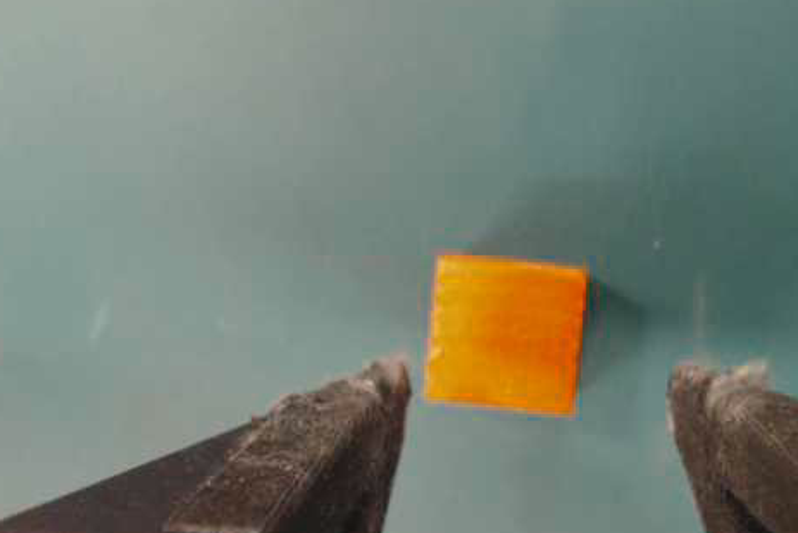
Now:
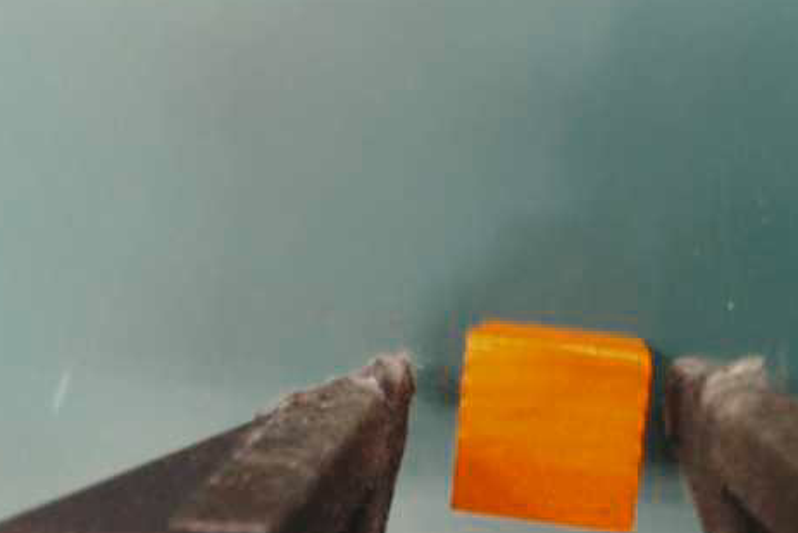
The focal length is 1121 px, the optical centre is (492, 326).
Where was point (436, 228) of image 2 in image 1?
[419, 145]
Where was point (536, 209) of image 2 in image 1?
[502, 128]
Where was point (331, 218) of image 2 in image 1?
[332, 136]
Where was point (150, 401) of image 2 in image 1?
[178, 292]
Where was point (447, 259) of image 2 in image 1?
[428, 171]
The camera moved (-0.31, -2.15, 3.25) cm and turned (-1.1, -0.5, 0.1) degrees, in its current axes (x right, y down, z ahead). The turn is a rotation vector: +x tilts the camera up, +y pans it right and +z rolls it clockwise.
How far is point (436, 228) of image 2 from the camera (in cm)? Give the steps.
Same point in image 1: (419, 145)
Lens distortion: small
Without the rotation = (419, 145) rotated by (1.1, 0.5, -0.1) degrees = (428, 123)
Disparity in y = 123 − 228 = -105 px
Pixels from centre = 123 − 326 = -203 px
Depth = (focal length × move down − pixels from centre × move ahead) / disparity = (1121 × (-2.15) − (-203) × 3.25) / (-105) = (-2410.15 − (-659.75)) / (-105) = -1750.4 / (-105) = 16.7 cm
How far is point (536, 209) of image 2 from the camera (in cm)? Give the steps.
Same point in image 1: (502, 128)
Lens distortion: small
Without the rotation = (502, 128) rotated by (1.1, 0.5, -0.1) degrees = (511, 106)
Disparity in y = 106 − 209 = -103 px
Pixels from centre = 106 − 326 = -220 px
Depth = (focal length × move down − pixels from centre × move ahead) / disparity = (1121 × (-2.15) − (-220) × 3.25) / (-103) = (-2410.15 − (-715)) / (-103) = -1695.15 / (-103) = 16.5 cm
